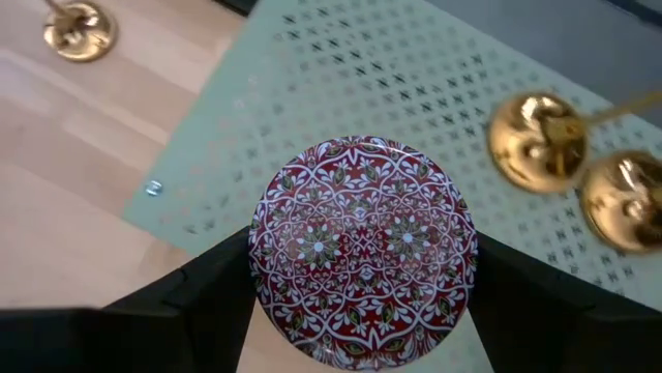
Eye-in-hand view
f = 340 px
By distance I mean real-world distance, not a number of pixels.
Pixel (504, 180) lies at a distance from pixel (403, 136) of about 0.070 m.
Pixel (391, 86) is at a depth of 0.215 m.
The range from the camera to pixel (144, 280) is 0.310 m.
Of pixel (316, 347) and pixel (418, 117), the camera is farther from pixel (418, 117).
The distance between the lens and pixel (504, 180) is 0.211 m.
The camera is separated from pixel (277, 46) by 0.212 m.
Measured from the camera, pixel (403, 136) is 0.210 m away.
